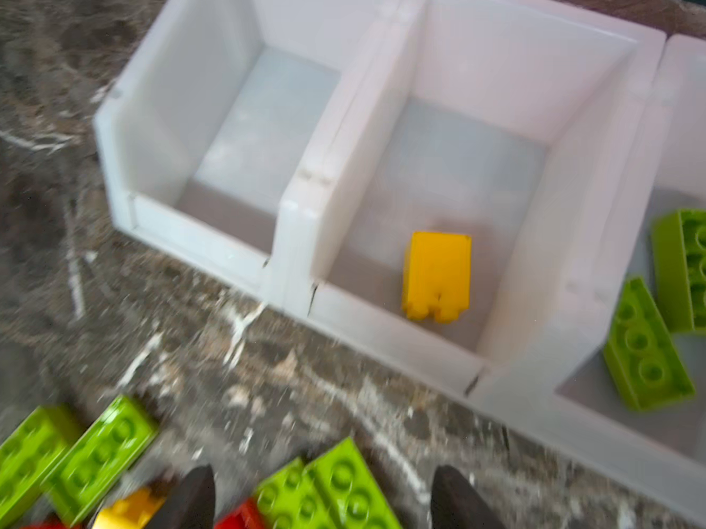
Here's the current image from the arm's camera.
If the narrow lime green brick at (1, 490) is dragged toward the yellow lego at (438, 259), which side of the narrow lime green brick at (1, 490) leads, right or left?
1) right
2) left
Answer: 1) right
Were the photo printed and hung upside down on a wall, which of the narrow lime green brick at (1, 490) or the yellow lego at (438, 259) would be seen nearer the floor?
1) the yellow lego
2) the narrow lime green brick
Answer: 1) the yellow lego
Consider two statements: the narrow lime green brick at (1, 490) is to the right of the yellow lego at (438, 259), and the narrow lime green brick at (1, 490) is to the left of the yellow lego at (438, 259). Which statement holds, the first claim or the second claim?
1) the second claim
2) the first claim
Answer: 1) the second claim
